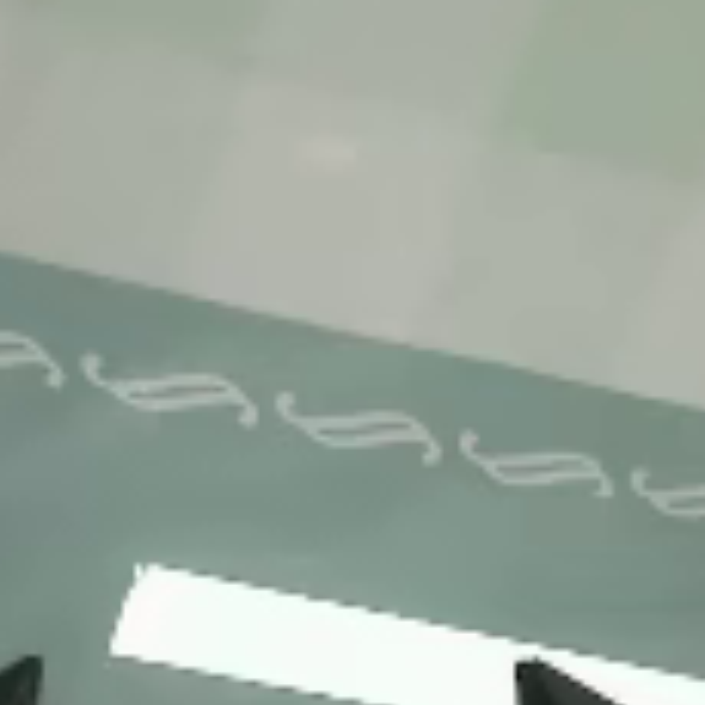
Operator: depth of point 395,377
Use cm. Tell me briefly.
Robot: 25.3 cm or so.
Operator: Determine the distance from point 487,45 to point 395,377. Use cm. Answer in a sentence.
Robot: It comes to 6.0 cm.
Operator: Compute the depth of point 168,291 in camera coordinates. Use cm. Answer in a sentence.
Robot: It's 24.0 cm away.
